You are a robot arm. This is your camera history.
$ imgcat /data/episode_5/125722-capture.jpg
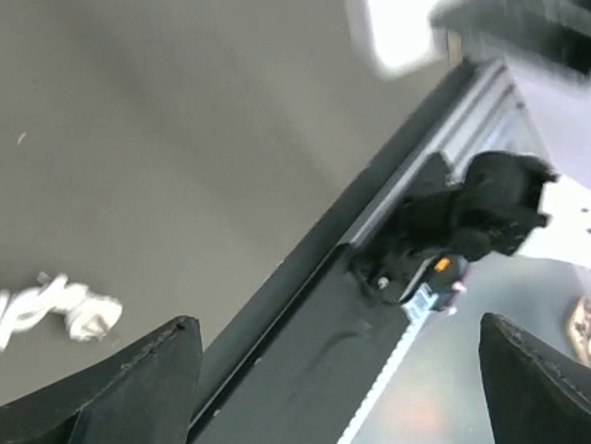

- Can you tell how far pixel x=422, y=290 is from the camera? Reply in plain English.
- The distance between the lens and pixel x=422, y=290 is 23.8 in.
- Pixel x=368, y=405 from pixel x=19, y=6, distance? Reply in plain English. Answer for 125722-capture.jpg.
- The actual distance between pixel x=368, y=405 and pixel x=19, y=6 is close to 16.7 in.
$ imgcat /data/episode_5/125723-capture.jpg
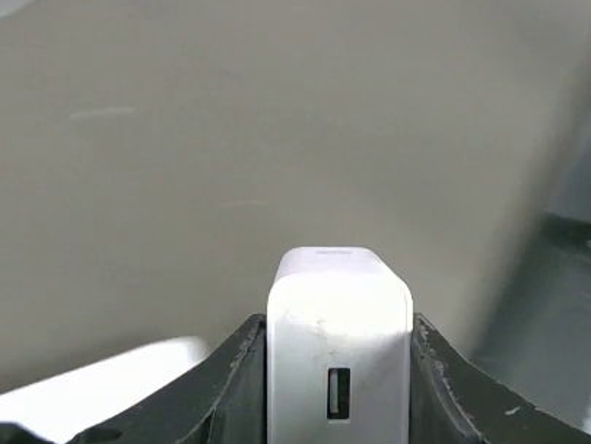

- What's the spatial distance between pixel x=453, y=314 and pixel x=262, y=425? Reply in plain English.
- Between pixel x=453, y=314 and pixel x=262, y=425, the distance is 13.3 in.
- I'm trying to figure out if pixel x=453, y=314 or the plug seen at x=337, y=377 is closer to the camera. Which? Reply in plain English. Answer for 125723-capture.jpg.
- Measured from the camera, the closer of pixel x=453, y=314 and the plug seen at x=337, y=377 is the plug seen at x=337, y=377.
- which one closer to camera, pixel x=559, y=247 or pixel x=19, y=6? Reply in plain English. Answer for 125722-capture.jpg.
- Comparing pixel x=559, y=247 and pixel x=19, y=6, the smaller distance from the camera belongs to pixel x=19, y=6.
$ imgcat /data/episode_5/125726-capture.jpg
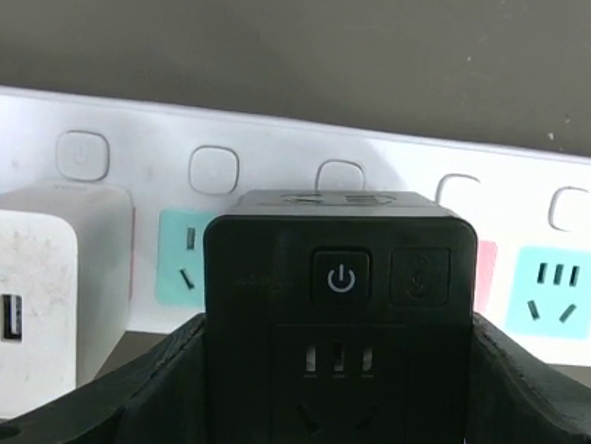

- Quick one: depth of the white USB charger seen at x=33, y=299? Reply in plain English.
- Seen from the camera, the white USB charger seen at x=33, y=299 lies at a depth of 5.6 in.
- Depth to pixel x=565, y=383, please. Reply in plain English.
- The distance from the camera to pixel x=565, y=383 comes out to 3.6 in.
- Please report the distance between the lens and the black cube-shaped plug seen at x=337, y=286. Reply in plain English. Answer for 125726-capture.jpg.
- The estimated depth of the black cube-shaped plug seen at x=337, y=286 from the camera is 4.7 in.
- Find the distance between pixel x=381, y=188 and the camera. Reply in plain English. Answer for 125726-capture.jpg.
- The distance from the camera to pixel x=381, y=188 is 7.6 in.
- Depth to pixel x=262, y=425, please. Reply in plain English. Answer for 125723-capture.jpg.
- Measured from the camera, pixel x=262, y=425 is 4.7 in away.
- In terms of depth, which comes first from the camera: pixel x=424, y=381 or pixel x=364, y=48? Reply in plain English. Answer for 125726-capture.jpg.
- For pixel x=424, y=381 versus pixel x=364, y=48, closer to the camera is pixel x=424, y=381.
